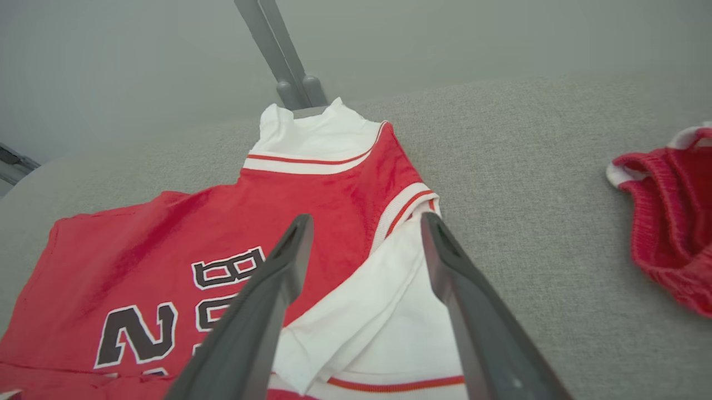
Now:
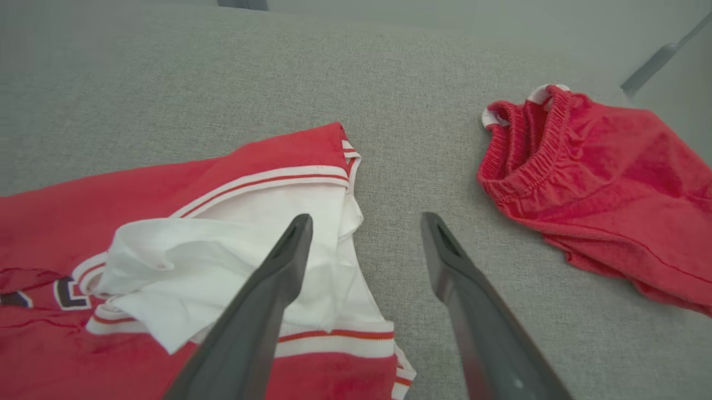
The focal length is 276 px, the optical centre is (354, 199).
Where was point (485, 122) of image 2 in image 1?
[614, 180]
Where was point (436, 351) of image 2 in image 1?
out of view
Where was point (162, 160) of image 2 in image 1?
hidden
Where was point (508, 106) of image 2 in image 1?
[645, 160]
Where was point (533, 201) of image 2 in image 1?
out of view
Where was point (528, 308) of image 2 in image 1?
out of view
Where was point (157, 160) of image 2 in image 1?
hidden
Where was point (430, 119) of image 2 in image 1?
[541, 189]
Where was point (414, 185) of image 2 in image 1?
[550, 281]
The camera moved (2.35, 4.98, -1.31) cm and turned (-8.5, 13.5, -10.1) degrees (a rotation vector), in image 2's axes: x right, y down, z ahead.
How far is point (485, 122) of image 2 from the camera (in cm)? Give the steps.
Same point in image 1: (614, 180)
Lens distortion: too large to triangulate
Depth by eye ≈ 23.3 cm
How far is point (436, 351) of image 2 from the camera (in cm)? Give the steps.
Same point in image 1: out of view, so can't triangulate
Depth by eye ≈ 16.4 cm
